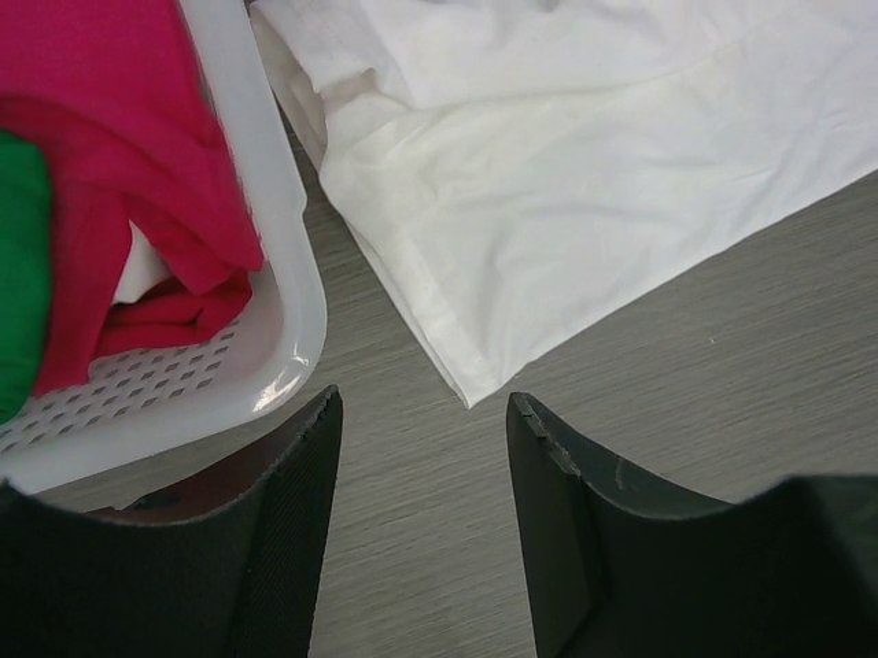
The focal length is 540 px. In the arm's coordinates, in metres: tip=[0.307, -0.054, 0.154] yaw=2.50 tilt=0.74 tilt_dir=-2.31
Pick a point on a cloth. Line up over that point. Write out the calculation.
Cloth: at (99, 74)
Going straight down, the gripper lands at: (407, 330)
Offset right in the picture ≈ -0.104 m
Offset up in the picture ≈ 0.098 m
Picture right, in the arm's axes = (cos(yaw), sin(yaw)) = (cos(2.50), sin(2.50)) = (-0.801, 0.598)
Picture up, in the arm's axes = (-sin(yaw), cos(yaw)) = (-0.598, -0.801)
Move = offset right * picture right + offset up * picture up = -0.104 * (-0.801, 0.598) + 0.098 * (-0.598, -0.801) = (0.025, -0.141) m
Goal = tip + move = (0.307, -0.054) + (0.025, -0.141) = (0.332, -0.195) m
Length of the move = sqrt(0.025^2 + (-0.141)^2) = 0.143 m
Lined up already (within 0.02 m)? 0.143 >= 0.02, so no
